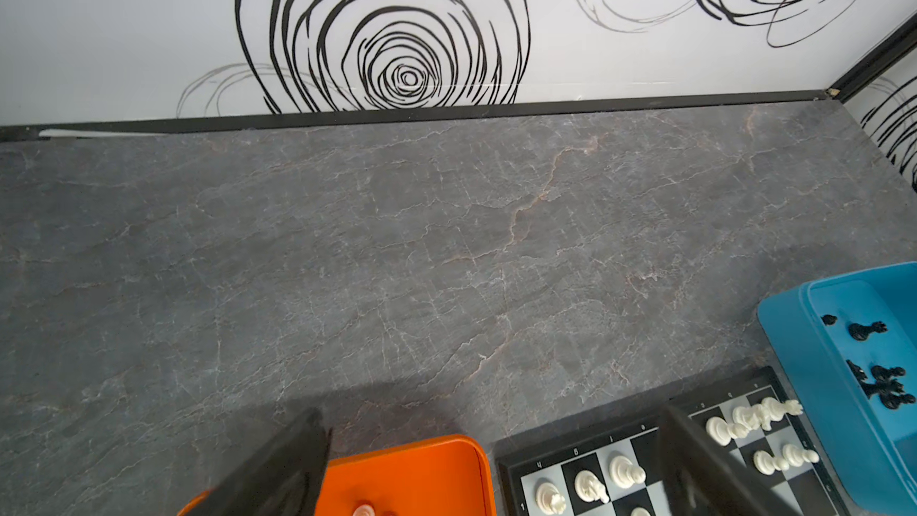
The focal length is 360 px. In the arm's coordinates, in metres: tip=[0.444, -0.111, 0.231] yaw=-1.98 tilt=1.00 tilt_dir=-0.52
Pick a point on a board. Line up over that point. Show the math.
Board: at (551, 461)
Where the gripper would land: (447, 438)
Gap right in the image ~ 0.084 m
Gap up in the image ~ -0.015 m
Image right, in the arm's axes = (cos(yaw), sin(yaw)) = (cos(-1.98), sin(-1.98)) = (-0.398, -0.917)
Image up, in the arm's axes = (-sin(yaw), cos(yaw)) = (0.917, -0.398)
Move = gap right * image right + gap up * image up = 0.084 * (-0.398, -0.917) + (-0.015) * (0.917, -0.398) = (-0.047, -0.071) m
Target = tip + move = (0.444, -0.111) + (-0.047, -0.071) = (0.397, -0.182) m
Length of the move = sqrt((-0.047)**2 + (-0.071)**2) = 0.085 m
Already lined up (within 0.02 m)? 0.085 >= 0.02, so no
